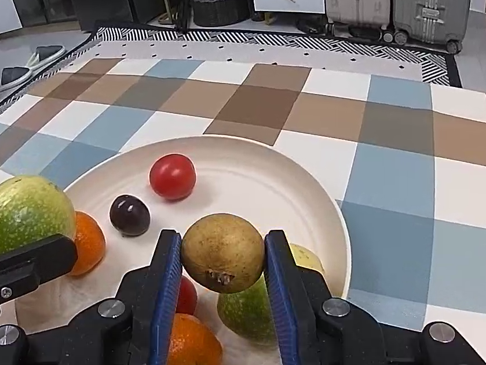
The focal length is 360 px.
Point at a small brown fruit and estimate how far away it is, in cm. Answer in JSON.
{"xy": [222, 253], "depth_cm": 11.7}
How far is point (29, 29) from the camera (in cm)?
285.0
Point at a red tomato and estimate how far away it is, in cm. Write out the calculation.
Pixel: (172, 175)
Edges: (162, 156), (183, 199)
Span in the image = sqrt((183 - 162)^2 + (199 - 156)^2) = 48 px
True span: about 3.6 cm
Distance from the camera = focal length * true span / span in the image = 360 * 3.6 / 48 = 27.0 cm
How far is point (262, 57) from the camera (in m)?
1.58
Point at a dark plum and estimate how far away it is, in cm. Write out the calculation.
Pixel: (130, 214)
Edges: (114, 200), (145, 232)
Span in the image = sqrt((145 - 114)^2 + (232 - 200)^2) = 45 px
True span: about 3.2 cm
Distance from the camera = focal length * true span / span in the image = 360 * 3.2 / 45 = 25.6 cm
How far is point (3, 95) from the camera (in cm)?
176.5
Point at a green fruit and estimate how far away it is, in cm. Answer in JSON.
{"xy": [247, 313], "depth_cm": 15.5}
